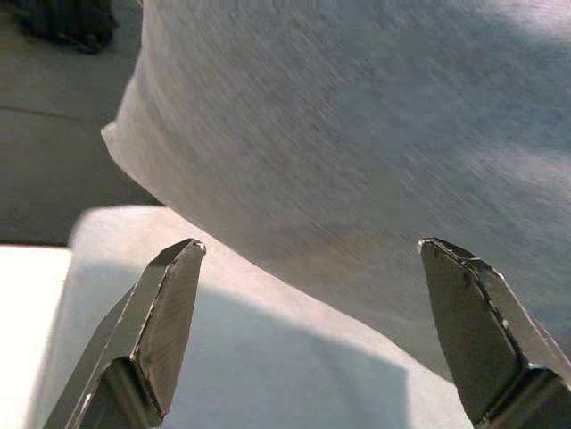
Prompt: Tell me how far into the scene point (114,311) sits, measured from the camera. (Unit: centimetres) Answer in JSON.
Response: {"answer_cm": 7.6}

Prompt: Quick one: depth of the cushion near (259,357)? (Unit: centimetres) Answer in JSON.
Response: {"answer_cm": 35.7}

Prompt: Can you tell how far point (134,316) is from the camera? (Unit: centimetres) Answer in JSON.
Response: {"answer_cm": 7.4}

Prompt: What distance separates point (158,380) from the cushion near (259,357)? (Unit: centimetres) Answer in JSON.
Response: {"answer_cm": 30.1}

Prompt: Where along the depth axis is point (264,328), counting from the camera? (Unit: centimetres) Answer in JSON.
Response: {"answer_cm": 38.3}

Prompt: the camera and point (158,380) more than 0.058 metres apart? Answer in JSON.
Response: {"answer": true}

